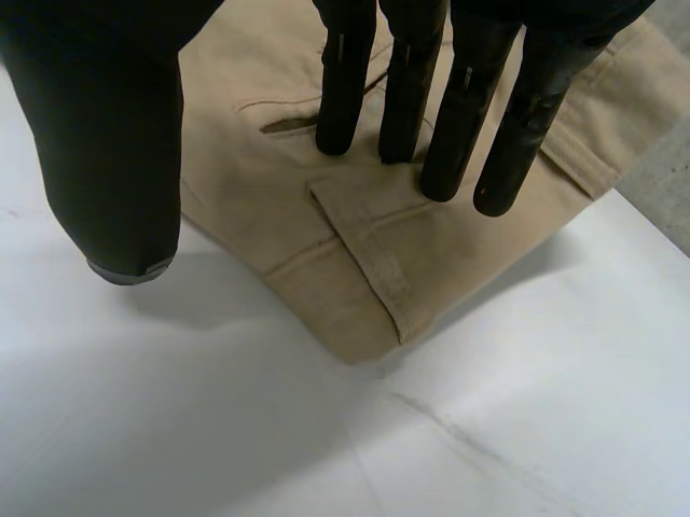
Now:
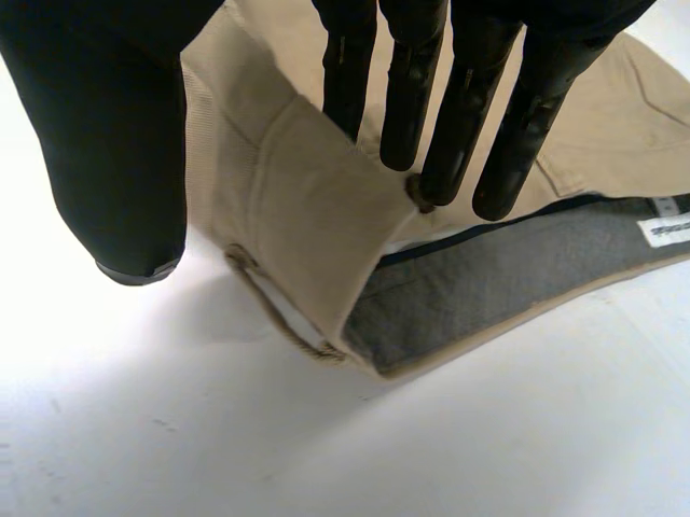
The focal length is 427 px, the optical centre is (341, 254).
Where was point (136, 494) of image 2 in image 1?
out of view
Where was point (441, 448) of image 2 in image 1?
out of view
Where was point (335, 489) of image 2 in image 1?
out of view
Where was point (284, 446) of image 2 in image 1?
out of view
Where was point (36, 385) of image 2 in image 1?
out of view
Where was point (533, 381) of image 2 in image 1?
out of view
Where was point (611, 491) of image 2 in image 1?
out of view
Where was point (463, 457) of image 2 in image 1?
out of view
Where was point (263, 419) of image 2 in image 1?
out of view
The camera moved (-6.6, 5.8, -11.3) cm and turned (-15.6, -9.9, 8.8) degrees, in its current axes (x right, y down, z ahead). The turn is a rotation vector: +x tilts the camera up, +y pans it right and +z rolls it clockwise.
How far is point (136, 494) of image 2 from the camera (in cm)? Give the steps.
Match in image 1: out of view, so can't triangulate
Estimated depth ≈ 11.9 cm
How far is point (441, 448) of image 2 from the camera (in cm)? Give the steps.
Match in image 1: out of view, so can't triangulate
Estimated depth ≈ 14.8 cm
